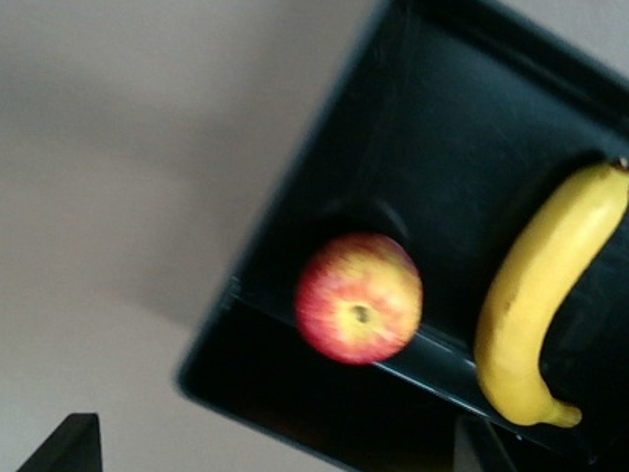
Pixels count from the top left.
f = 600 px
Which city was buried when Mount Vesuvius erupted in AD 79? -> Pompeii was buried by the eruption, along with nearby Herculaneum.
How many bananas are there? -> There is one banana.
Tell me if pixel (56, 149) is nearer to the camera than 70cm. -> Yes
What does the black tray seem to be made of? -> It seems to be made of plastic.
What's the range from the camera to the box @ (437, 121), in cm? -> About 35.6cm
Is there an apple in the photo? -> Yes, there is a red and yellow apple.
